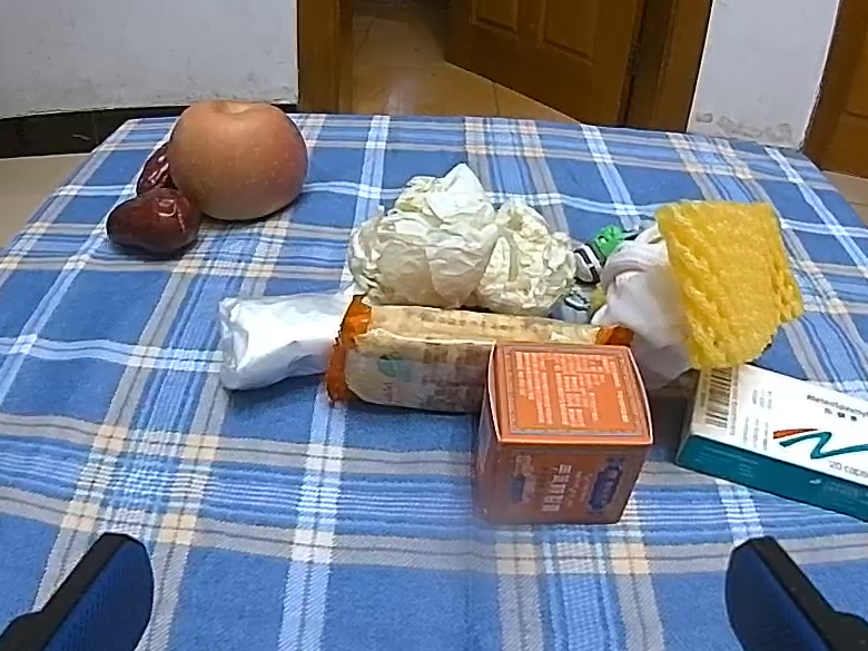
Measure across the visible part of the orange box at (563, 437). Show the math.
Real span ≈ 5.8 cm
Endpoints: (563, 346), (563, 522)
Apparent span = 522 − 346 = 176 px
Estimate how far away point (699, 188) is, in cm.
42.6
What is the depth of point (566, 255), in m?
0.28
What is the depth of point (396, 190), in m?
0.40
